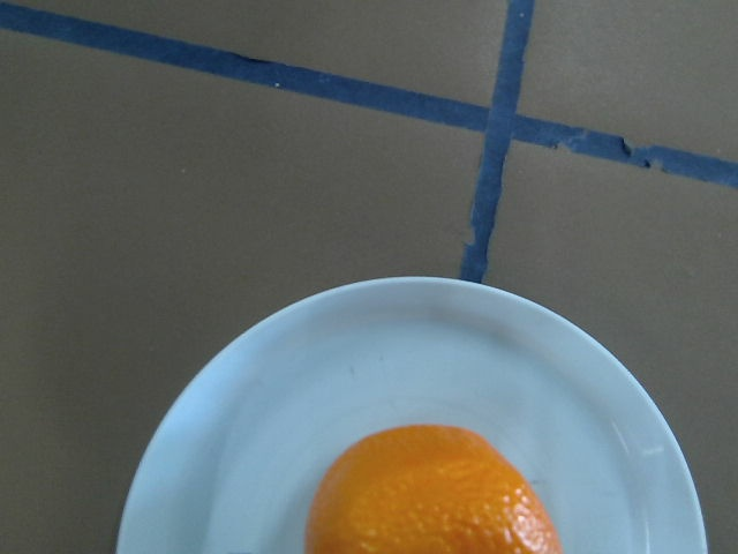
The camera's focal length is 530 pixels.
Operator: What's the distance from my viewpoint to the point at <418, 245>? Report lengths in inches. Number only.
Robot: 8.0
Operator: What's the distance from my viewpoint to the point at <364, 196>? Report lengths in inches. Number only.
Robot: 8.0
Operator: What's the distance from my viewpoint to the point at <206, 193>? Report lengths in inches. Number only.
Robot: 7.9
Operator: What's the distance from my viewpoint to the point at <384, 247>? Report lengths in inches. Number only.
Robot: 8.0
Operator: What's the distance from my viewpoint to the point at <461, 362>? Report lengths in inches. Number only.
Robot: 7.8
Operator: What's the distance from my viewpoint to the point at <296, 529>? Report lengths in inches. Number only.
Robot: 7.5
